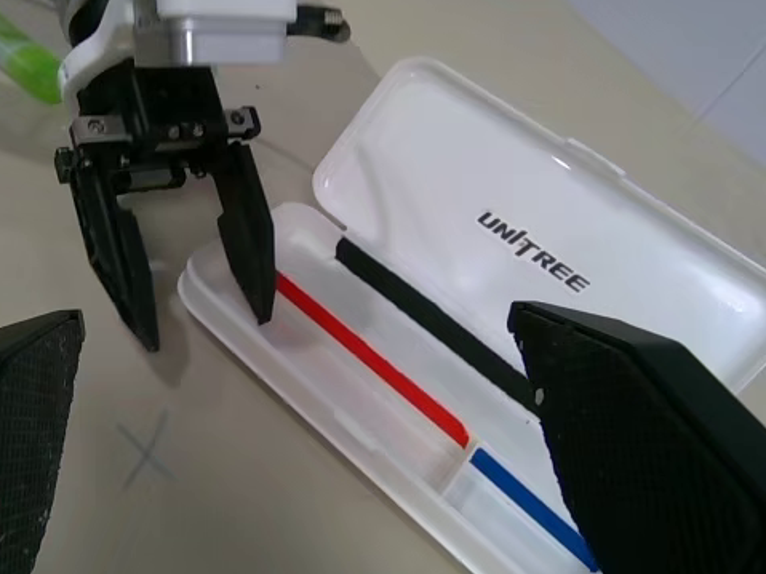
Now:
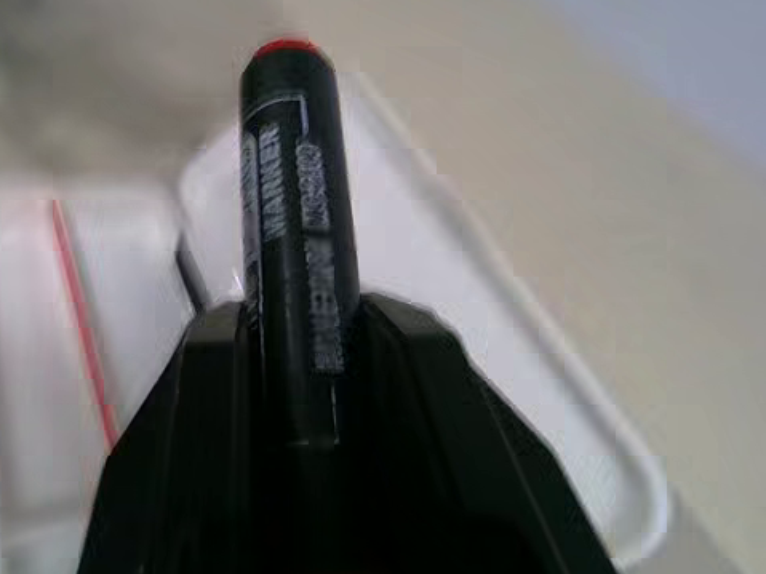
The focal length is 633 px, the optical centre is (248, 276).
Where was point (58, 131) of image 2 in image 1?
hidden
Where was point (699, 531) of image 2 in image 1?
hidden
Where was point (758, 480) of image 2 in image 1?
out of view
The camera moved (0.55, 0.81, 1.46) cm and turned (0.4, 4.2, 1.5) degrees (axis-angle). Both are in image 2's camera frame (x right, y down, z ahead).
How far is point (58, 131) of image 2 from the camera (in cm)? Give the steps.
Match in image 1: hidden, so can't triangulate
Estimated depth ≈ 32.2 cm
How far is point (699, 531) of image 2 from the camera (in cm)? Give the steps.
Match in image 1: hidden, so can't triangulate
Estimated depth ≈ 25.4 cm
